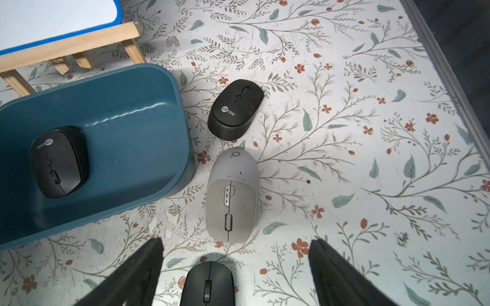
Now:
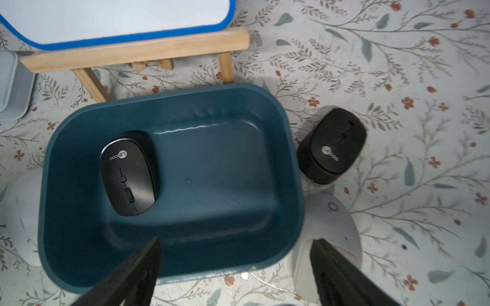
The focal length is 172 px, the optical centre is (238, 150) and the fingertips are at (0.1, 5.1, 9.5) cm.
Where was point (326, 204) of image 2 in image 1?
[231, 153]
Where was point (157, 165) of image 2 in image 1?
[87, 152]
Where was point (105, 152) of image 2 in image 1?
[34, 143]
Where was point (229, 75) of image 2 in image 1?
[138, 62]
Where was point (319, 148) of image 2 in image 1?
[219, 108]
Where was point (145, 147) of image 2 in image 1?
[72, 134]
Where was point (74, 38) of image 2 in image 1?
out of view
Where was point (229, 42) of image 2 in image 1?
[121, 32]
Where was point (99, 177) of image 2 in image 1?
[30, 169]
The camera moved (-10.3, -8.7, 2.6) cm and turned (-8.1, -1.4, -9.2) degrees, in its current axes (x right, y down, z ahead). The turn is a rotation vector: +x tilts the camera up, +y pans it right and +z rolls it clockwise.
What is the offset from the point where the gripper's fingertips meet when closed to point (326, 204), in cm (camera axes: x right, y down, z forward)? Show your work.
In image 1: (231, 153)
Lens distortion: small
Corrected for the turn = (231, 153) rotated by (8.1, 1.4, 9.2) degrees = (237, 128)
Parallax in x = 237 - 326 = -89 px
Pixels from centre = 237 - 238 = -1 px
Depth = (focal length × move right - pixels from centre × move ahead) / parallax = (172 × (-10.3) - (-1) × 2.6) / (-89) = (-1771.6 - (-2.6)) / (-89) = -1769 / (-89) = 19.9 cm
Right of the camera ≈ 10.3 cm
Down from the camera ≈ 5.8 cm
From the fingertips = (right, down, depth) - fingertips = (10.3, 5.8, 19.9) - (0.1, 5.1, 9.5) = (10.2, 0.7, 10.4) cm
If I closed now, would that point be between the fingertips? no
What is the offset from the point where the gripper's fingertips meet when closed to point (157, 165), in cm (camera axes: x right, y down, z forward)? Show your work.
In image 1: (87, 152)
Lens distortion: small
Corrected for the turn = (87, 152) rotated by (8.1, 1.4, 9.2) degrees = (95, 104)
Parallax in x = 95 - 157 = -62 px
Pixels from centre = 95 - 238 = -143 px
Depth = (focal length × move right - pixels from centre × move ahead) / parallax = (172 × (-10.3) - (-143) × 2.6) / (-62) = (-1771.6 - (-371.8)) / (-62) = -1399.8 / (-62) = 22.6 cm
Right of the camera = (x - centre x) × depth / focal length = (157 - 238) × 22.6 / 172 = -10.6 cm
Down from the camera = (y - centre y) × depth / focal length = (165 - 150) × 22.6 / 172 = 2.0 cm
From the fingertips = (right, down, depth) - fingertips = (-10.6, 2.0, 22.6) - (0.1, 5.1, 9.5) = (-10.7, -3.1, 13.1) cm
If I closed now, would that point be between the fingertips? no
